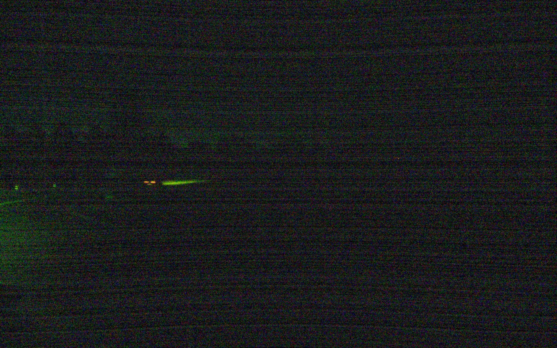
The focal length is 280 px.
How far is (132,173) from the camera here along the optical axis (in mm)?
60759

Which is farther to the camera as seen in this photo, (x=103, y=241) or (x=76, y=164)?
(x=76, y=164)

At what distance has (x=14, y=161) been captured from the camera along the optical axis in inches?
1921

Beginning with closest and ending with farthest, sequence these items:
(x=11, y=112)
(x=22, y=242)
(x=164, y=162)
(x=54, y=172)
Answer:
(x=22, y=242) < (x=11, y=112) < (x=54, y=172) < (x=164, y=162)

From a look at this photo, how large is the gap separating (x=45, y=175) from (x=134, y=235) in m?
42.9

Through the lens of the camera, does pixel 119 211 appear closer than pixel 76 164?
Yes

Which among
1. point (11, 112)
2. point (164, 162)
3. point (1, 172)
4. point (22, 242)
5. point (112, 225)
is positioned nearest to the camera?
point (22, 242)

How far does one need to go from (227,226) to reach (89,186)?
146ft

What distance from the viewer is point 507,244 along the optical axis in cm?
639

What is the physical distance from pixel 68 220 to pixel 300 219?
9481 millimetres

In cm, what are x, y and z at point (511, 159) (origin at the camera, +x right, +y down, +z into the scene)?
(4388, -364, 5364)

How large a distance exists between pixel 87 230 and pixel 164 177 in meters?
63.6

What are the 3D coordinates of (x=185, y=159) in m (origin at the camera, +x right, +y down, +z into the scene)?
(-25.59, -5.34, 78.38)

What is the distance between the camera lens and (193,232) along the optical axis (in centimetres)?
841

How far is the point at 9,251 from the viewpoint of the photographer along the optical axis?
624 centimetres

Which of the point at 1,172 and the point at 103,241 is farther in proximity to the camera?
the point at 1,172

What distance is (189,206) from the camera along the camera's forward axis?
669 inches

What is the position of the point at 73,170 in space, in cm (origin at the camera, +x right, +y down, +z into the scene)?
(-3348, -133, 4651)

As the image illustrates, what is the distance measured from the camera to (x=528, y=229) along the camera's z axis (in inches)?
345

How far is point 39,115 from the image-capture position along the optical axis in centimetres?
2711

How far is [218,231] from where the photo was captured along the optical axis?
7909mm

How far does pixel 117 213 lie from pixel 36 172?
39001mm

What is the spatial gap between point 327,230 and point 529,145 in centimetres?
8361
